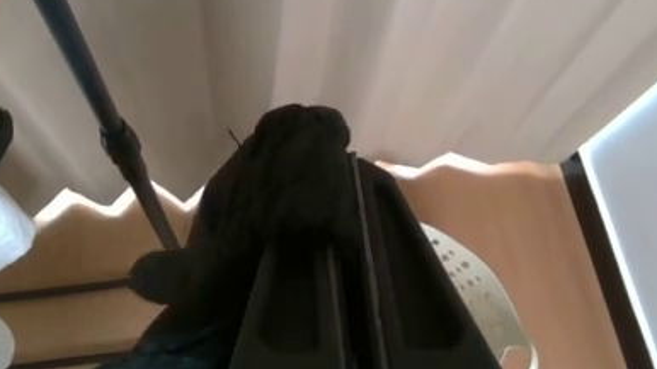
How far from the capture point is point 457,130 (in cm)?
126.2

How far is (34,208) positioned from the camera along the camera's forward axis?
123.6 cm

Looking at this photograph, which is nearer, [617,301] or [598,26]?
[598,26]

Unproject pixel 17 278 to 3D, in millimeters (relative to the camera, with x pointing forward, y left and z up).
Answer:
(1227, 711, -214)

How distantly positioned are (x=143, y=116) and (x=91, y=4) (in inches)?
12.14

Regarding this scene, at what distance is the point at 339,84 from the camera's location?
1.017 metres

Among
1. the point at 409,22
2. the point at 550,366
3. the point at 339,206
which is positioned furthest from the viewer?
the point at 550,366

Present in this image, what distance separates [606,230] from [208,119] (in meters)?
0.994

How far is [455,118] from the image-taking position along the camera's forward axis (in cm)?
120.5

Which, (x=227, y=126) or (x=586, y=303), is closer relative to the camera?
(x=227, y=126)

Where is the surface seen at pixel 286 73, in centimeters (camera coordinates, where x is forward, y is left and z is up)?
(96.0, 7.1, 19.0)

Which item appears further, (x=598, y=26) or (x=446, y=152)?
(x=446, y=152)

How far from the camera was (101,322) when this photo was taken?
3.979 ft

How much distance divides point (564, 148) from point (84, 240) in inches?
47.47

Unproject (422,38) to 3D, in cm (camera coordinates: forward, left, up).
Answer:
(91.9, -15.3, 23.7)

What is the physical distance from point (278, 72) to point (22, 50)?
39.2cm

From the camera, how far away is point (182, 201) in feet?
4.492

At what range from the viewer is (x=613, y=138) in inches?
52.83

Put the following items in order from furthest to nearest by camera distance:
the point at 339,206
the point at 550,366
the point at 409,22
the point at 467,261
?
the point at 550,366 > the point at 467,261 > the point at 409,22 > the point at 339,206

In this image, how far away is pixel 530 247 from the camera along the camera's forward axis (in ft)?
4.728

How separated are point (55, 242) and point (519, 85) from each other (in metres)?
1.080

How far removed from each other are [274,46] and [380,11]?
0.171m

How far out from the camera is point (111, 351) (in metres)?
1.192
